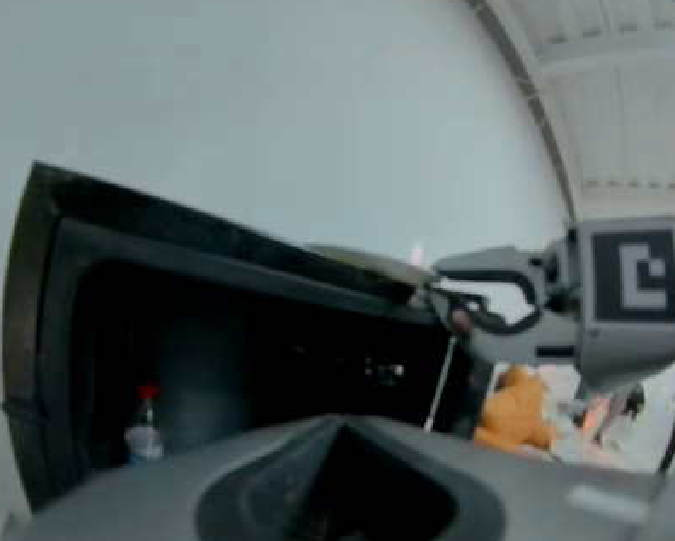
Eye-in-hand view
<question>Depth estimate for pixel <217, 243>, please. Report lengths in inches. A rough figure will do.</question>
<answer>roughly 5 inches</answer>
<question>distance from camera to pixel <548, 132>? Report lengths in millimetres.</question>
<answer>roughly 1599 millimetres</answer>
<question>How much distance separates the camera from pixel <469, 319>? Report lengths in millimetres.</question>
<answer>roughly 169 millimetres</answer>
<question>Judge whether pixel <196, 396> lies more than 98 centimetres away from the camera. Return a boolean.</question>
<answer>false</answer>
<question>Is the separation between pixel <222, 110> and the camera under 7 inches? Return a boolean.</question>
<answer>false</answer>
